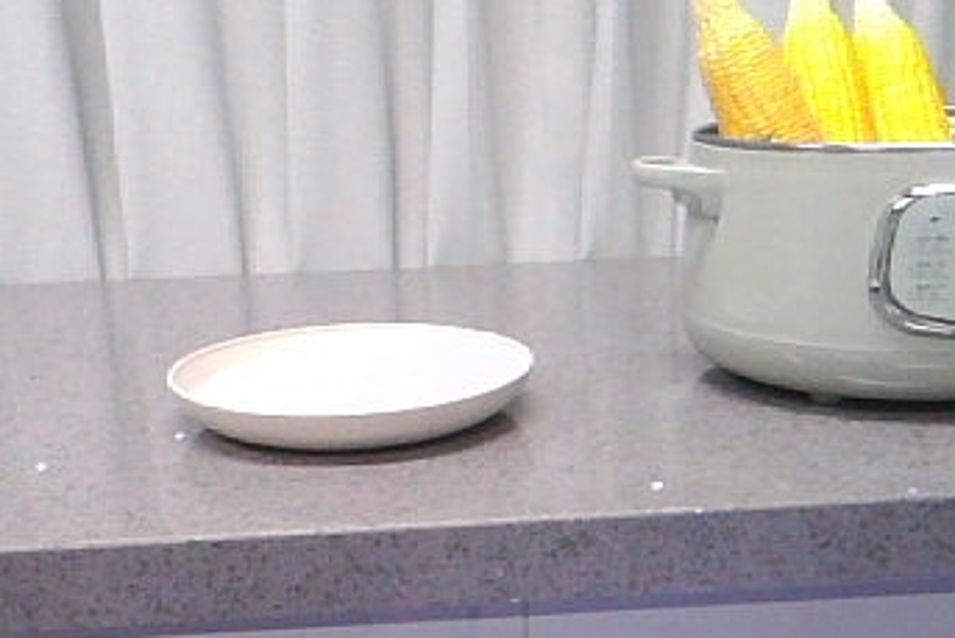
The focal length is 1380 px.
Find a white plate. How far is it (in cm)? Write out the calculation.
Position in the image: (346, 385)
Endpoints: (171, 387), (519, 387)
Size in pixels = 519 - 171 = 348 px
True size ≈ 18.3 cm
Depth = focal length × true size / size in pixels = 1380 × 18.3 / 348 = 72.6 cm
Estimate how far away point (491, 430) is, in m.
0.716
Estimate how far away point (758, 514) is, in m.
0.594
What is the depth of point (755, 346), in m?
0.722
